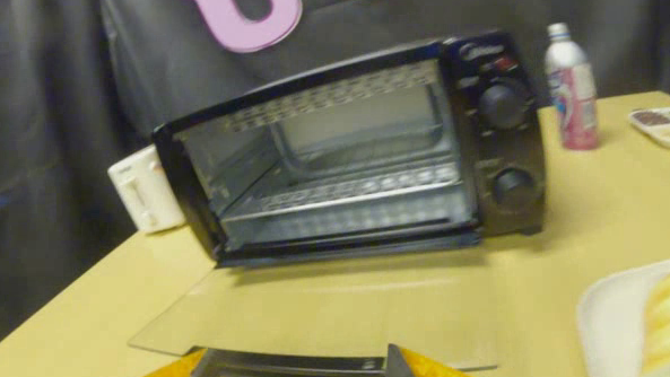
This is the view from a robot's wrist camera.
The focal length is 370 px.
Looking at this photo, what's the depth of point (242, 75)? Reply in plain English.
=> 89.2 centimetres or so.
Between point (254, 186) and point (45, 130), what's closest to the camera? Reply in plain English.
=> Point (254, 186) is closest.
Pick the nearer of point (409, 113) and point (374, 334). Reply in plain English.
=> Point (374, 334) is the nearer one.
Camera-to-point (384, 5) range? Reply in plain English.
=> The camera is 71.3 centimetres from point (384, 5).
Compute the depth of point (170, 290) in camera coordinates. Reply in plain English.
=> Depth: 40.8 centimetres.
